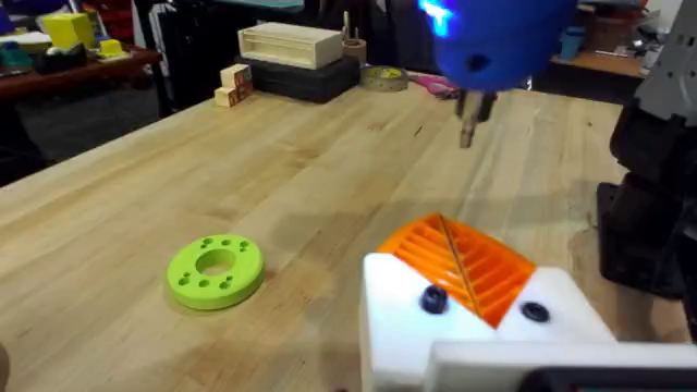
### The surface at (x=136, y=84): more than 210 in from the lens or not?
No.

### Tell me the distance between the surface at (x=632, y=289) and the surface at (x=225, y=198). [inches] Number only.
18.1

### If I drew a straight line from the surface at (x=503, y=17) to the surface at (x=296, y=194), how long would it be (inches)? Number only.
17.0

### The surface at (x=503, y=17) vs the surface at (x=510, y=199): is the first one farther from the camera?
No.

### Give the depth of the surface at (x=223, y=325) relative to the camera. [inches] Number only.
13.5

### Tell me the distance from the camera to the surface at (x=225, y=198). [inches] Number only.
19.9

